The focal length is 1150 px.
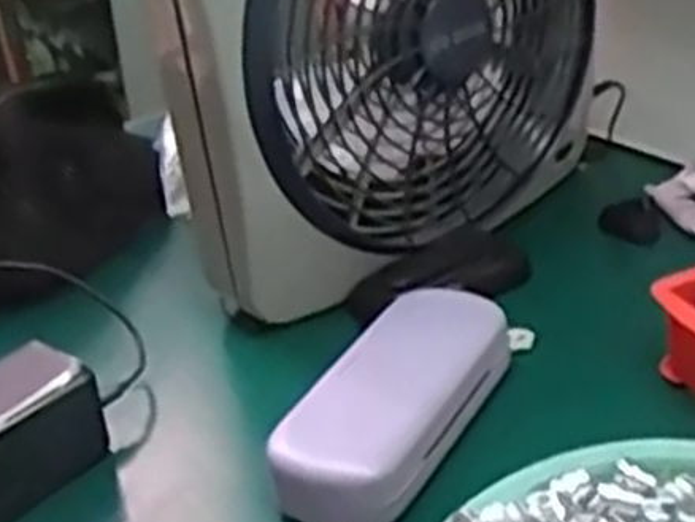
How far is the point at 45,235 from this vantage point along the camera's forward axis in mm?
951

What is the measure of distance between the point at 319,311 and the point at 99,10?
4.826 ft

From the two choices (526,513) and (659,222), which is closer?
(526,513)

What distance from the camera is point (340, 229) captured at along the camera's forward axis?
711 mm

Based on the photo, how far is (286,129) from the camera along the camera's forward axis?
0.636m

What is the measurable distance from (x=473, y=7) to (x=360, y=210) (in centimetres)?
14.7

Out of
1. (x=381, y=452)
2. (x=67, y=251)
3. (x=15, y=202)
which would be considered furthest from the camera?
(x=67, y=251)

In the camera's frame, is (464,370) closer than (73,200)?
Yes

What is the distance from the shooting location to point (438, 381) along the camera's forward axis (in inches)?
22.06

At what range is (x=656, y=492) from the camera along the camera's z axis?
0.440 metres

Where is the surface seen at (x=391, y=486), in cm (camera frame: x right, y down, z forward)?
(2.0, 10.1, 52.8)

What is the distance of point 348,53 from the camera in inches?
25.10

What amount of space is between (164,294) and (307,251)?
0.198m

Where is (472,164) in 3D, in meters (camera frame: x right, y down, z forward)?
(0.082, -0.063, 0.751)

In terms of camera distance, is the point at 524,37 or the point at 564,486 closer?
the point at 564,486

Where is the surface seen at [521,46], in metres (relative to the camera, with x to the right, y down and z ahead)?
(0.109, -0.134, 0.709)

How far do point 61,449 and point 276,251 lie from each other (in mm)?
158

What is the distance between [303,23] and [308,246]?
130 millimetres

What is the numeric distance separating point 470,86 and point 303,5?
0.459 ft

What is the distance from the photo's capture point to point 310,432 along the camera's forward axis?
0.539 metres

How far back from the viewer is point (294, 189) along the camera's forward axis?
65.5cm

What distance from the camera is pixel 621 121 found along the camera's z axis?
2.725ft

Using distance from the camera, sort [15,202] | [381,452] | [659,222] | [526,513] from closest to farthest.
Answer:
[526,513] < [381,452] < [659,222] < [15,202]
